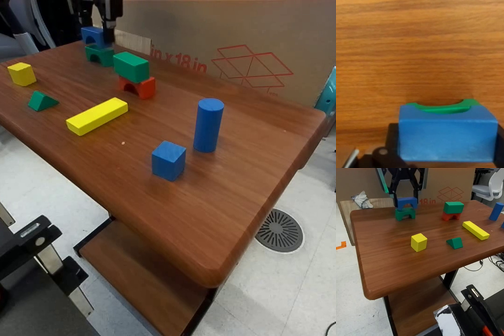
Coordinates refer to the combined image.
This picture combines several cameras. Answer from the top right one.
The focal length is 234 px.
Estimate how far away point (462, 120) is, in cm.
14.6
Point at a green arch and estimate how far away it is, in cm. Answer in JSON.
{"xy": [470, 103], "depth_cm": 18.9}
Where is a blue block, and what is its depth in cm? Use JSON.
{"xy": [446, 140], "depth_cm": 15.0}
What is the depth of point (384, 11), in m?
0.20
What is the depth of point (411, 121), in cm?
14.7
